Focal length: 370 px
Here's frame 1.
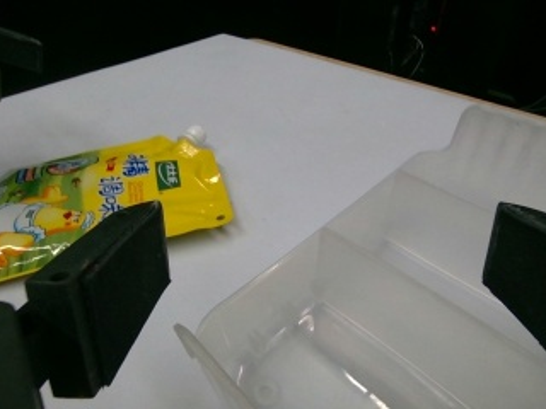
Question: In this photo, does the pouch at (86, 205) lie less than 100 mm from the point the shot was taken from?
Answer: No

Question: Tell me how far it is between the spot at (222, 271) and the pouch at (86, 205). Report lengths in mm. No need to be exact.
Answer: 128 mm

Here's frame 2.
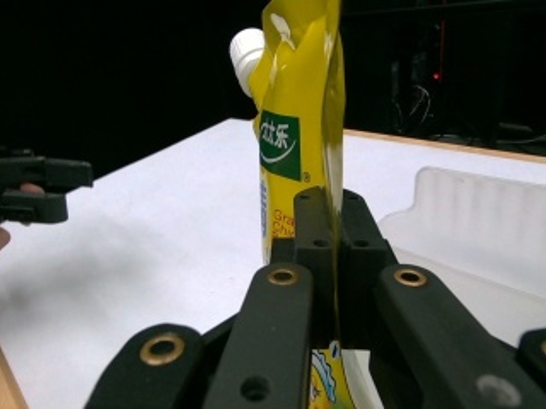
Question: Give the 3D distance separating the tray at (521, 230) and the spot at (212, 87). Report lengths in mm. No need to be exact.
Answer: 1327 mm

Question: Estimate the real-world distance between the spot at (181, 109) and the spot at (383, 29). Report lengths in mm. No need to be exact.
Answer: 847 mm

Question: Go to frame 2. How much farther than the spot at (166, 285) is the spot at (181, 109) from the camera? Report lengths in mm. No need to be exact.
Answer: 977 mm

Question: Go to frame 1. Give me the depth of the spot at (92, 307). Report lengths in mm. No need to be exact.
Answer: 65 mm

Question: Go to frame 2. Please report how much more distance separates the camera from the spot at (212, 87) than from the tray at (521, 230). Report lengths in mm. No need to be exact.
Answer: 1184 mm

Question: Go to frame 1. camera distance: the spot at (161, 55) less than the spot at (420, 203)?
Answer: No

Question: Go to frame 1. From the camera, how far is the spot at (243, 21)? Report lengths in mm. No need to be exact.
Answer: 1379 mm

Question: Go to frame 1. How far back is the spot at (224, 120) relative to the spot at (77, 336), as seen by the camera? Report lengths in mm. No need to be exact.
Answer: 370 mm

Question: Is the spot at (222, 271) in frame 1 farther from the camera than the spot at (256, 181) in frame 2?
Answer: No

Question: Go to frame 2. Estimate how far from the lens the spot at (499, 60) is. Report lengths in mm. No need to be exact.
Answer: 1442 mm

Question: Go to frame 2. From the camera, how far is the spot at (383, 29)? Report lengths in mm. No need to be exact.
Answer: 1444 mm

